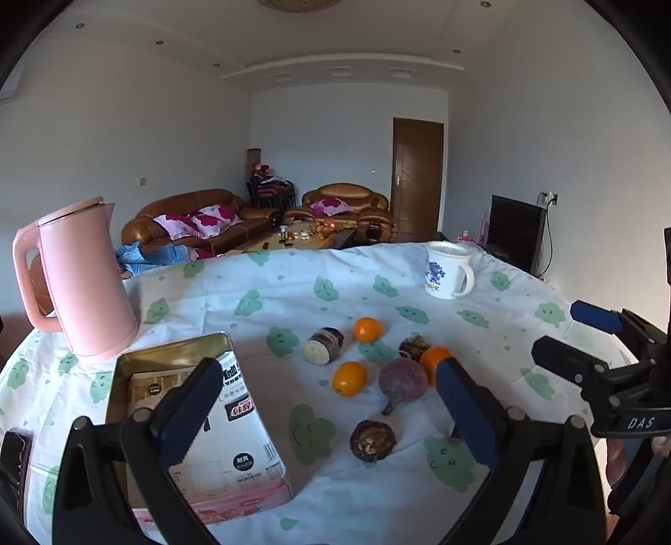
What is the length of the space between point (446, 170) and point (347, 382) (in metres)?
4.533

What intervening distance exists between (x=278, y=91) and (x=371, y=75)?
1.725 m

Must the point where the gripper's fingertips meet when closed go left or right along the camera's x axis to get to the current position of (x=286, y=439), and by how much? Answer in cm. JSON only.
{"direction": "left", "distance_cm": 3.8}

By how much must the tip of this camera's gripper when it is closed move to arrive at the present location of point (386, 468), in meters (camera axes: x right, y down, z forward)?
(0.050, 0.122, 0.046)

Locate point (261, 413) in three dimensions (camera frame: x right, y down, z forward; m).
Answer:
(-0.068, 0.129, 0.233)

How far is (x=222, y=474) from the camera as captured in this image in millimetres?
161

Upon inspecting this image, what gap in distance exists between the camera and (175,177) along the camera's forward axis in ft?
8.591

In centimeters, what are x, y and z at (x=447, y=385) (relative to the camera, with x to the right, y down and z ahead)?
(5.0, 4.1, 9.3)

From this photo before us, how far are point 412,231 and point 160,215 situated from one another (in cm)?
385.4

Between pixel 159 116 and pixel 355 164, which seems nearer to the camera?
pixel 159 116

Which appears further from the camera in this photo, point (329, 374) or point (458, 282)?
point (458, 282)

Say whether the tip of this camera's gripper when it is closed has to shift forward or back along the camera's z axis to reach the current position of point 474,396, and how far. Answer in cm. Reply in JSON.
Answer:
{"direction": "back", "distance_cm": 5.6}

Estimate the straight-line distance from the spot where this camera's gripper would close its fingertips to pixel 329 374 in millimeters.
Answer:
174

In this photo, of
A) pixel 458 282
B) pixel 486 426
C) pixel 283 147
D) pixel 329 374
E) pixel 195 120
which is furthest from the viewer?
pixel 283 147

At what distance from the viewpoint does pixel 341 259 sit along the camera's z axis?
532 mm

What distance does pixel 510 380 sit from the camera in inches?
10.14

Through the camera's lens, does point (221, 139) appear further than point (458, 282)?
Yes

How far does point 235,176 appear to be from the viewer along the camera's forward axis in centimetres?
386.6

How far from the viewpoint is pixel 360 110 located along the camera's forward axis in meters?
3.595

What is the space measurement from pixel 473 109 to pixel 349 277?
3306 millimetres

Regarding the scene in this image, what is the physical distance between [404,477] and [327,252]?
17.38 inches

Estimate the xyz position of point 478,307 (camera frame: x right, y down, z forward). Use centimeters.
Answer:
(29.1, 4.1, 43.4)

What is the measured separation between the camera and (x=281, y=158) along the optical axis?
13.625ft

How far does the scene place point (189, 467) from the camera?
16.1 cm

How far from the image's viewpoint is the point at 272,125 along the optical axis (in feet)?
12.910

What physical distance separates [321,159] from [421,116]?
192.4 centimetres

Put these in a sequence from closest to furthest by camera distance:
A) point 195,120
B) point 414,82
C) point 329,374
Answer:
point 329,374, point 195,120, point 414,82
